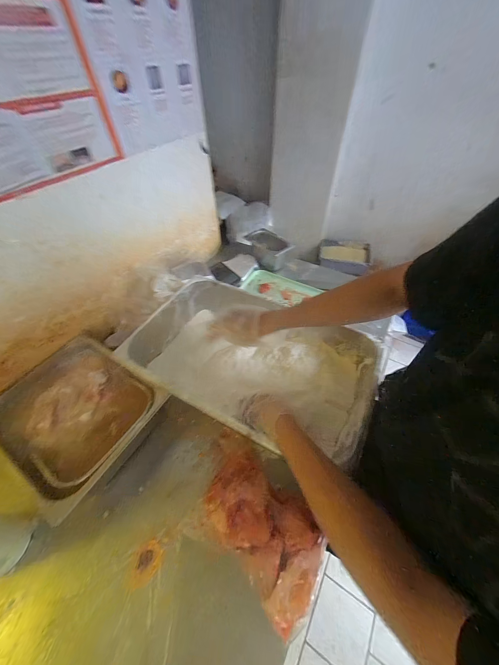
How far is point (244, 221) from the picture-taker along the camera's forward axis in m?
1.845

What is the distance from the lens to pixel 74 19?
0.394 metres

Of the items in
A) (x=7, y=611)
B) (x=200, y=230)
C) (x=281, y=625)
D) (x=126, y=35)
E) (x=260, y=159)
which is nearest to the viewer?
(x=281, y=625)

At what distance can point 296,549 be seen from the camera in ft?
1.224

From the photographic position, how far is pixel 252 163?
160.2cm

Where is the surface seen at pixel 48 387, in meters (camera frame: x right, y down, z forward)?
(-0.474, 0.131, 0.553)

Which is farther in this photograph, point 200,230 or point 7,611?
point 200,230

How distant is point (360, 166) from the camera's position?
139.1 cm

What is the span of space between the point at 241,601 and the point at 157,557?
0.158 m

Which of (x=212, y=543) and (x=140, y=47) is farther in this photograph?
(x=140, y=47)

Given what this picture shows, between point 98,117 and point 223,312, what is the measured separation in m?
0.516

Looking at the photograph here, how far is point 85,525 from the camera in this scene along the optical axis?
1.466 ft

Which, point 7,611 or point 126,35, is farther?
point 126,35

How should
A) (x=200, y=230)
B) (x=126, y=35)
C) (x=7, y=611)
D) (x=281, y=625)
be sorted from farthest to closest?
(x=200, y=230) → (x=126, y=35) → (x=7, y=611) → (x=281, y=625)

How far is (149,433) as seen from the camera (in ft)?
1.817

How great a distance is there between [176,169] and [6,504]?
2.901ft

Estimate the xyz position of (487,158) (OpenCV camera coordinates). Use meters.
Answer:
(1.307, -0.957, 1.283)

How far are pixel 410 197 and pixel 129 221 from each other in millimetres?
1768

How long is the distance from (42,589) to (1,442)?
0.861 ft

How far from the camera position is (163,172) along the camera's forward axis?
65.5 cm

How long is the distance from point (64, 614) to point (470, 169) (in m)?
2.311

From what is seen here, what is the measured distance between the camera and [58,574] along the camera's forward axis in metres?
0.407

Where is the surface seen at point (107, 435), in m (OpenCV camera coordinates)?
(-0.291, 0.211, 0.479)
